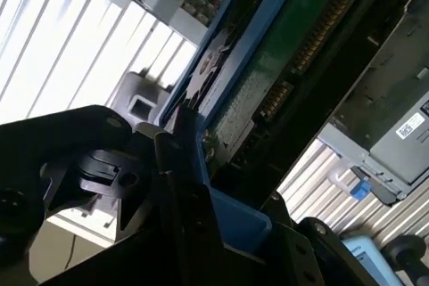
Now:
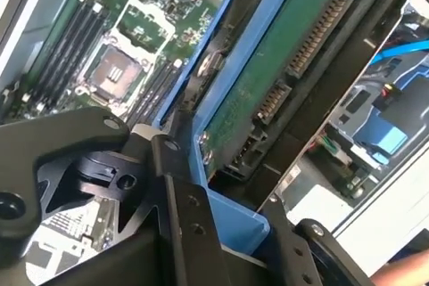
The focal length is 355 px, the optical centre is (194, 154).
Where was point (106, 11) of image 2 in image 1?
out of view
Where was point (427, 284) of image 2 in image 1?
out of view
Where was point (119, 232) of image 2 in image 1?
on the gripper
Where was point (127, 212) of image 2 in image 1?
on the gripper
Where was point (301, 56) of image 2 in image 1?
moved
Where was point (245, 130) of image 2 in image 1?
moved
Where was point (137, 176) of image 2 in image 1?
moved
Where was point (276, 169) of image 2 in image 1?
moved
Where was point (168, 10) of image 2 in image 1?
out of view
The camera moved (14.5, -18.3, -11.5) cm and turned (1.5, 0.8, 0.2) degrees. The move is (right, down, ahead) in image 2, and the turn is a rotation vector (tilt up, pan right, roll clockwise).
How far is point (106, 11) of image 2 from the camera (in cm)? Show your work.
In image 1: out of view, so can't triangulate
Depth ≈ 44.2 cm
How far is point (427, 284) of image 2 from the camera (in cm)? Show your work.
In image 1: out of view, so can't triangulate
Depth ≈ 91.2 cm
